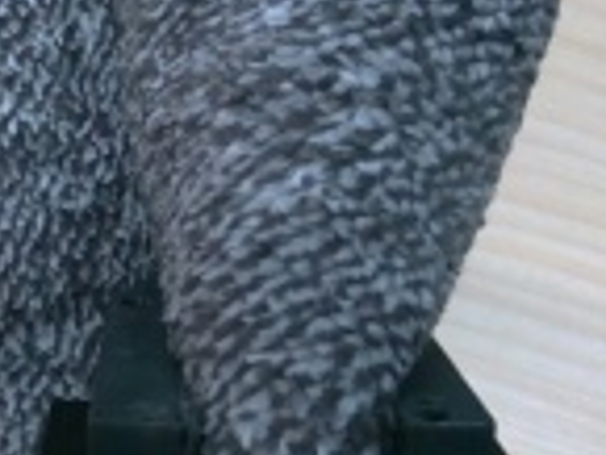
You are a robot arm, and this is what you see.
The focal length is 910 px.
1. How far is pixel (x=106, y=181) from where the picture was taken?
~0.099 m
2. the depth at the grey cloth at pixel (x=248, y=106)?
~0.087 m
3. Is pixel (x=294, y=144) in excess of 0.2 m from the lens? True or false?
false
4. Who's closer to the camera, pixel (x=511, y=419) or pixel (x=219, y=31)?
pixel (x=219, y=31)
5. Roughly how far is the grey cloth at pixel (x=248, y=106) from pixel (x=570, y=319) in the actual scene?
~0.177 m
